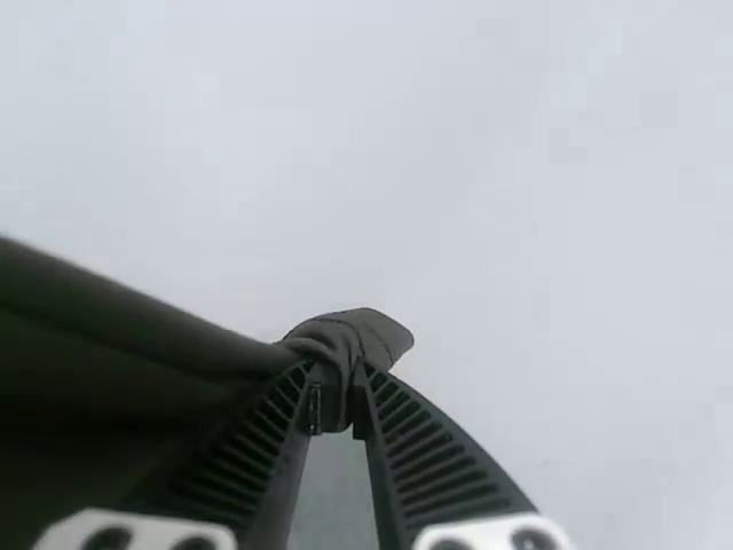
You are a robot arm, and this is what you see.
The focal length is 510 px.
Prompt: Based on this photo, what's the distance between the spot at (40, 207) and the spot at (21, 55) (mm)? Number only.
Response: 134

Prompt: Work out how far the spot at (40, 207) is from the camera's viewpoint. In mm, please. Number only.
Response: 485

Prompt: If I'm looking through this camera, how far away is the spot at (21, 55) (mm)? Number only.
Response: 438

